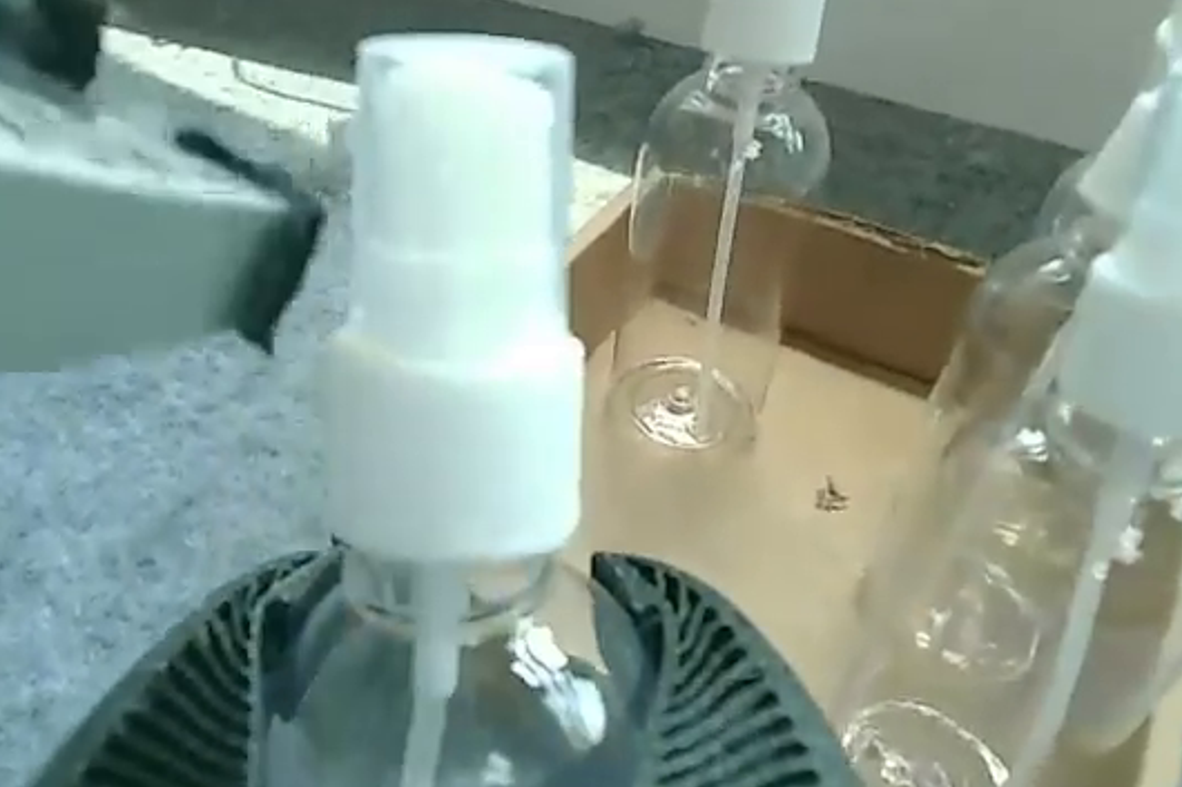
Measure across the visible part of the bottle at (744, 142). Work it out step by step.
Real span ≈ 3.9 cm
Endpoints: (652, 118), (827, 164)
Apparent span = √((827 - 652)² + (164 - 118)²) = 181 px
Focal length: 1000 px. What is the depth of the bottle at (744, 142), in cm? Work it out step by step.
Distance from the camera = focal length · real span / apparent span = 1000 · 3.9 / 181 = 21.5 cm
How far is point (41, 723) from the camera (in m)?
0.207
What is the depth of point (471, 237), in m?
0.076
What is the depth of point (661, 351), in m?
0.248
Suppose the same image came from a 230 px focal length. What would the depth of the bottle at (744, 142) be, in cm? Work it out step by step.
Distance from the camera = focal length · real span / apparent span = 230 · 3.9 / 181 = 5.0 cm
